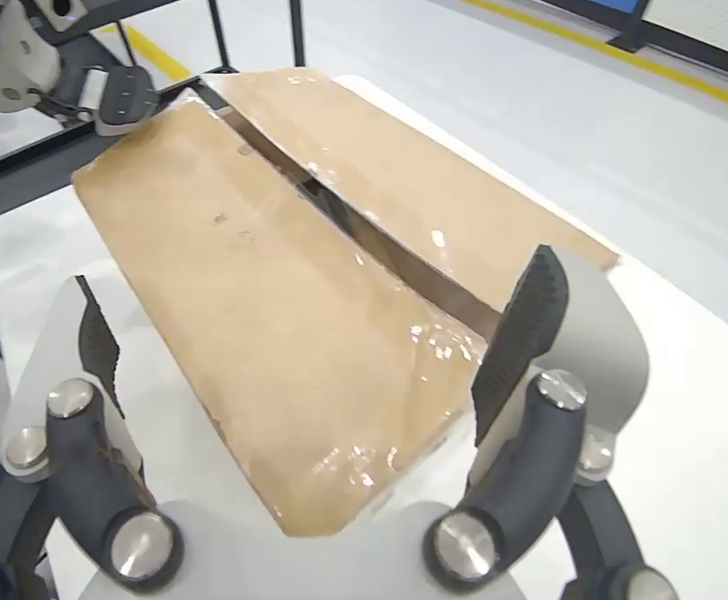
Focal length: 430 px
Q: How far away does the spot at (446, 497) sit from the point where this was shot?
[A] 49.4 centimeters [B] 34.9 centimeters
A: B
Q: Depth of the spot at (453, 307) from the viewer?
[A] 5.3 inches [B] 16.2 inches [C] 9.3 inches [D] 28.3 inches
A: C
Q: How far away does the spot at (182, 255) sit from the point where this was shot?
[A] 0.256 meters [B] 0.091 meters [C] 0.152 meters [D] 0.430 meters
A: A
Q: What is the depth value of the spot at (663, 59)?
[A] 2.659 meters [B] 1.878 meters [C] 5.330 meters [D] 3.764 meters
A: B
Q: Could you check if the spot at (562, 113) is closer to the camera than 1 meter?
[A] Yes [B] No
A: B
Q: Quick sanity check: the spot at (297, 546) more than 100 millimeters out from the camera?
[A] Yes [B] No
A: B
